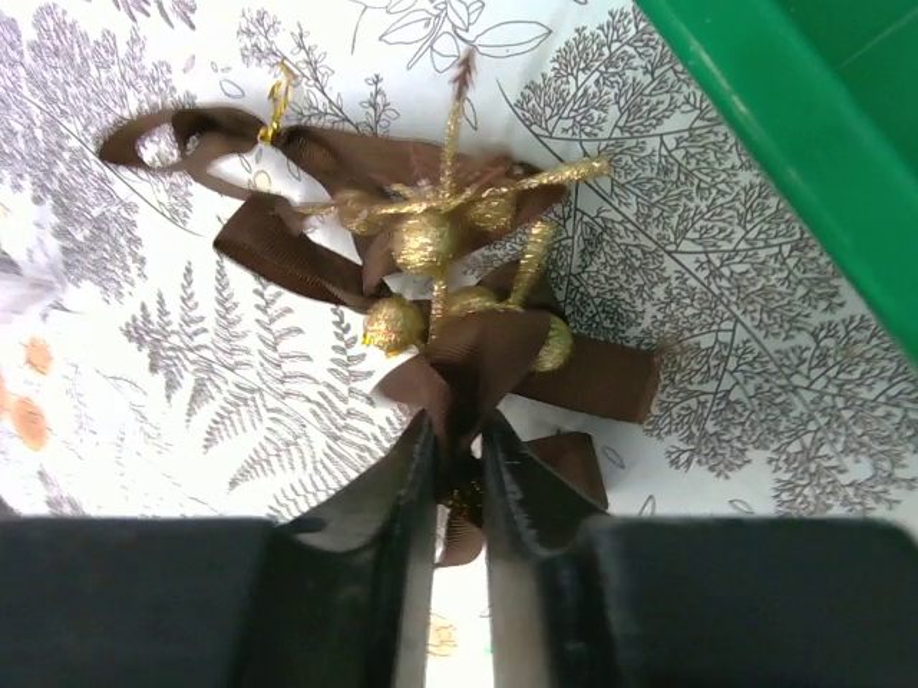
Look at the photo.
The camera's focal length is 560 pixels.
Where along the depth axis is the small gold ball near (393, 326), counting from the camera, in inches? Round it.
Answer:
6 inches.
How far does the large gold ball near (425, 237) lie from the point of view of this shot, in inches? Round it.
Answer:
5 inches.
